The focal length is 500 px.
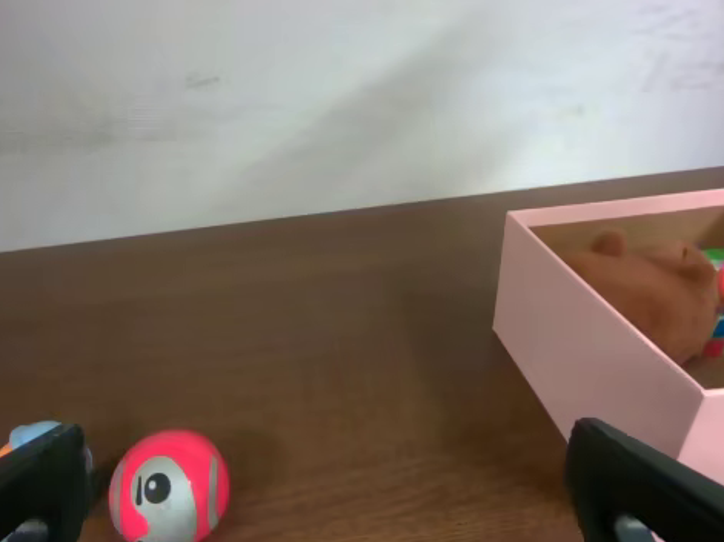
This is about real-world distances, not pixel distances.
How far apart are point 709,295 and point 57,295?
1.770ft

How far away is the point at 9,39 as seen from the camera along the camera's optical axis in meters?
0.480

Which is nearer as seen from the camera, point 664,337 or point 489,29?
point 664,337

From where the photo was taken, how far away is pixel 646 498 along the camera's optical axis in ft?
0.246

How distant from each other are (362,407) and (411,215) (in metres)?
0.322

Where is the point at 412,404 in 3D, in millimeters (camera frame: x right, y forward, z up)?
(33, 337, -90)

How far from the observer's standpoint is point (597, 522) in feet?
0.289

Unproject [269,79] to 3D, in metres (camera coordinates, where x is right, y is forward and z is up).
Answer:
(-0.103, 0.550, 0.214)

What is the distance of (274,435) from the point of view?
31.7 cm

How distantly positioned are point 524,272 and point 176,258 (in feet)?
1.225

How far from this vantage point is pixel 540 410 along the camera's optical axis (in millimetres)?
328

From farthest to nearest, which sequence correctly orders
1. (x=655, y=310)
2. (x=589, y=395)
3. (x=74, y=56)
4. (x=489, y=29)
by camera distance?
(x=489, y=29) > (x=74, y=56) > (x=655, y=310) > (x=589, y=395)

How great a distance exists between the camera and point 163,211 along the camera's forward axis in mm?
592

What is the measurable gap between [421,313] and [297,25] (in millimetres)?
339

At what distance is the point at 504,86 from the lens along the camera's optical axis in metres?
0.608

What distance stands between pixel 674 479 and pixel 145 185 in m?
0.600

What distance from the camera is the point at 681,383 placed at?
206 mm

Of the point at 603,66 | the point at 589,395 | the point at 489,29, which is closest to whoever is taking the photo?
the point at 589,395

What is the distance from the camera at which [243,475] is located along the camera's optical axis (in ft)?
0.957

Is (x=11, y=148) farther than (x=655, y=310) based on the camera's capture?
Yes

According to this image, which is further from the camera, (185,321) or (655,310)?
(185,321)

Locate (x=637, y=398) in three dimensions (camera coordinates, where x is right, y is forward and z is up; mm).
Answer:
(126, 234, -59)

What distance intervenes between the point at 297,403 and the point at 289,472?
57 millimetres
